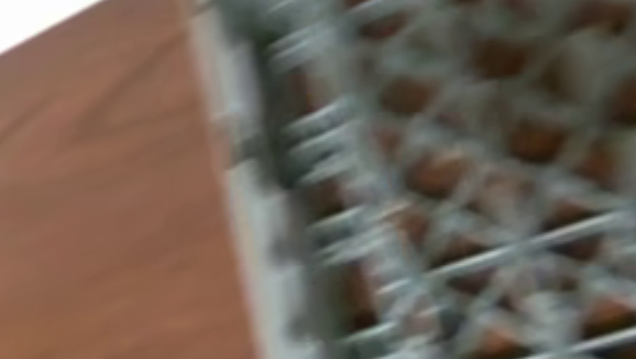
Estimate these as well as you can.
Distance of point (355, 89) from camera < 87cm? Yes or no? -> yes
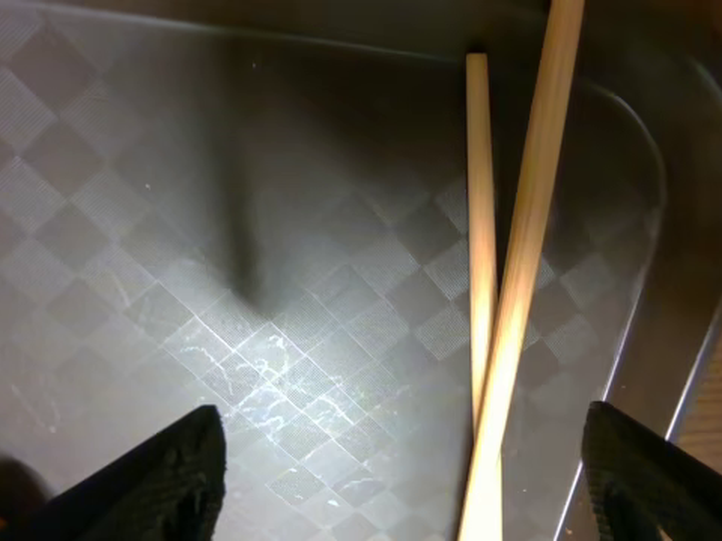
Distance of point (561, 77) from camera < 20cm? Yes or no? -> yes
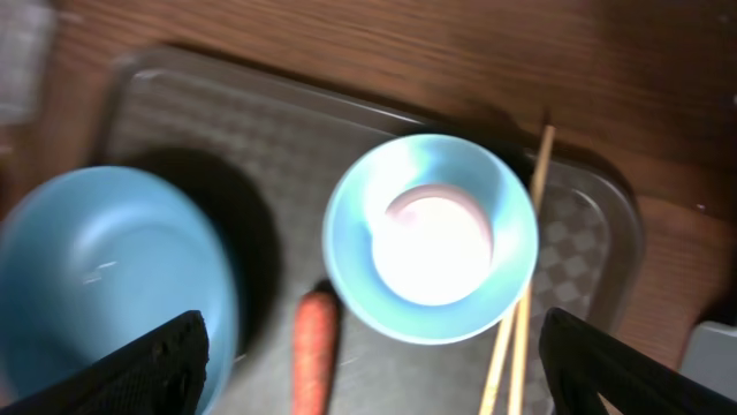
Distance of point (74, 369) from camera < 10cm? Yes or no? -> no
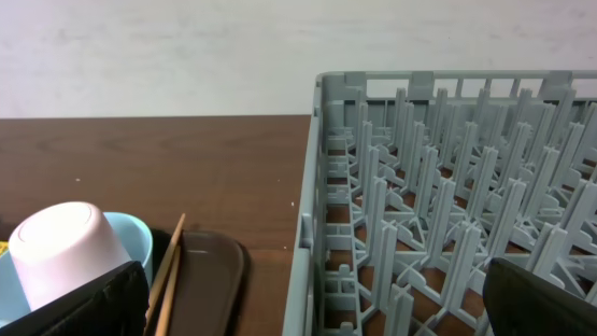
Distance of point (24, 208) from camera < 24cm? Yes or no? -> no
